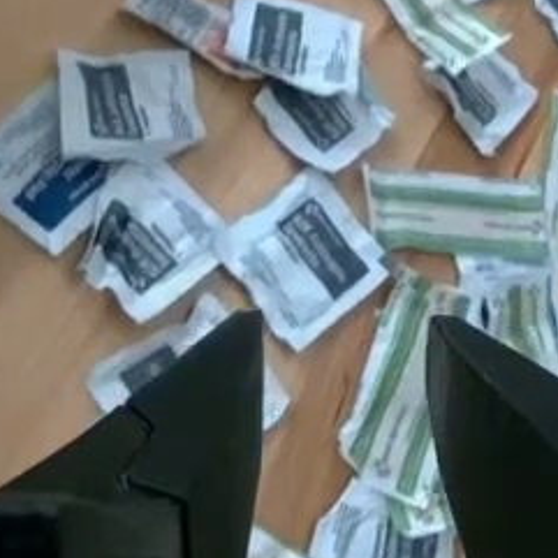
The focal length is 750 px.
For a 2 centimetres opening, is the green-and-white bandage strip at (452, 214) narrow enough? No
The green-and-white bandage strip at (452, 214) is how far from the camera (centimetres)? About 31.4 centimetres
